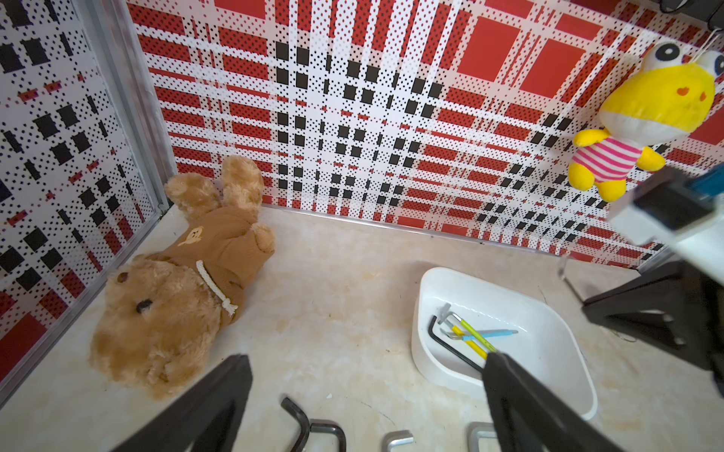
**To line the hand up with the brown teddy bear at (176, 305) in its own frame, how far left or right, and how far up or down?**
left by 19.8 centimeters; down by 10.5 centimeters

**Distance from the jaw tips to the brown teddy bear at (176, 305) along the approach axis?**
around 13.9 centimeters

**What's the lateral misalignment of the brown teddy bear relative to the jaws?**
left by 19.8 centimeters

